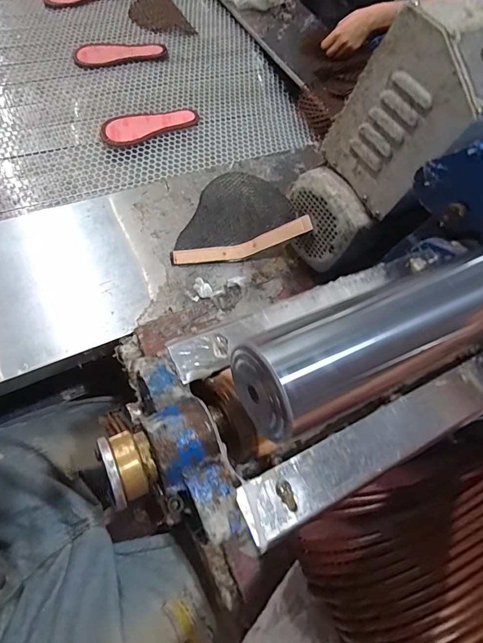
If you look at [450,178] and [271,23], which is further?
[271,23]

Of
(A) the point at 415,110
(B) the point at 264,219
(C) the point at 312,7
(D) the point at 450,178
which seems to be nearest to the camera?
(D) the point at 450,178

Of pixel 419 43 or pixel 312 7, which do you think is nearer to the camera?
pixel 419 43

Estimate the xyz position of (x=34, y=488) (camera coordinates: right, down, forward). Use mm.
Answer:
(-275, 215, 518)

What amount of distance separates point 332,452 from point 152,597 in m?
0.378

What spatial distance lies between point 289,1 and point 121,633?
1.418 m

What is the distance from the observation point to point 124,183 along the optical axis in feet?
2.231

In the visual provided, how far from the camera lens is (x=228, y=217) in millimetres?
662

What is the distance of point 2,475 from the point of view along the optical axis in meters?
0.507

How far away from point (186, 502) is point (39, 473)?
371 millimetres

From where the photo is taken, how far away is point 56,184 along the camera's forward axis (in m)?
0.634

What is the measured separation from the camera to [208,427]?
0.246 m

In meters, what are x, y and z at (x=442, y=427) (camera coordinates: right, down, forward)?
(0.131, 0.066, 0.306)

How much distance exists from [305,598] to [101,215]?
0.554 meters

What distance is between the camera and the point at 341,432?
28.2 centimetres

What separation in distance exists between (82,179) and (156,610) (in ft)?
2.100

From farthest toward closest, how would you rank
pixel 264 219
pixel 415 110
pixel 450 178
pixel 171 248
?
pixel 264 219 → pixel 171 248 → pixel 415 110 → pixel 450 178

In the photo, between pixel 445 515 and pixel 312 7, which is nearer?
pixel 445 515

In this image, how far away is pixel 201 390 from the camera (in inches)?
10.76

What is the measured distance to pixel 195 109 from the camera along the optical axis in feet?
2.687

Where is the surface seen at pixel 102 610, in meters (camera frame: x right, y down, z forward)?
(-0.163, 0.320, 0.483)

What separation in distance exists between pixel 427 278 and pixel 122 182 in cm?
58.6

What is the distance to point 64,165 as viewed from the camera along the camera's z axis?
660mm
